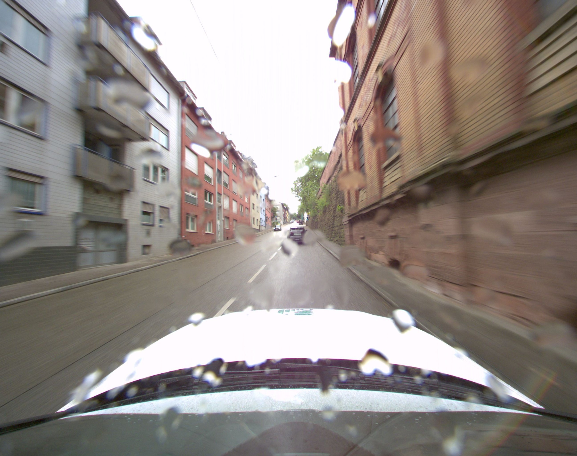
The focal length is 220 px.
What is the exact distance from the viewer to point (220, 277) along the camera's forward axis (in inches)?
275

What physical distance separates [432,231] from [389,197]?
2082 millimetres

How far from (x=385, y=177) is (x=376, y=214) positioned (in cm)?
137

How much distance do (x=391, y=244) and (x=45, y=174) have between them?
12300mm

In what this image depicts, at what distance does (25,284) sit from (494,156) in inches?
482

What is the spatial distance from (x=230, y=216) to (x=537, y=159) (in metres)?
27.9

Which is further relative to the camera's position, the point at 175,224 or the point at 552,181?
the point at 175,224

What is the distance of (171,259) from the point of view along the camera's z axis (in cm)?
1241

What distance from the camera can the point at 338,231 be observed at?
17910mm

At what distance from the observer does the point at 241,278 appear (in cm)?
680

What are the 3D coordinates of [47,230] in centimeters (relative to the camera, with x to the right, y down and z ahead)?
(-880, 13, 776)

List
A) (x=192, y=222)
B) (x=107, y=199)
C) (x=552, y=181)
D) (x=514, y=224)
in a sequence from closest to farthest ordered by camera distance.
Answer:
(x=552, y=181) < (x=514, y=224) < (x=107, y=199) < (x=192, y=222)

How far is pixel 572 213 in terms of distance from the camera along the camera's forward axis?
7.94ft

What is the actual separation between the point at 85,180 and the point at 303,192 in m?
55.3

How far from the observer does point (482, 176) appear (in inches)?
138

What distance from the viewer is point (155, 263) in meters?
11.2

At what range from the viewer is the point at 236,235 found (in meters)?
30.9

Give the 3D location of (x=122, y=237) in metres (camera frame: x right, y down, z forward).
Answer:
(-8.69, 0.53, 11.06)

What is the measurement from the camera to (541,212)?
2.72m

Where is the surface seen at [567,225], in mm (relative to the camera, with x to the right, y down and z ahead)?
(3152, -14, 2475)

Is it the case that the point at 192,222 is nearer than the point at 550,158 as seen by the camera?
No

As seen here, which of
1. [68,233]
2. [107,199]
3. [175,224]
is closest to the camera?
[68,233]
